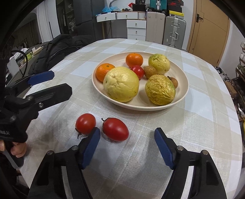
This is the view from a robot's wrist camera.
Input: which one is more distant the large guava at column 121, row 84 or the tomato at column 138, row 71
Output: My answer is the tomato.
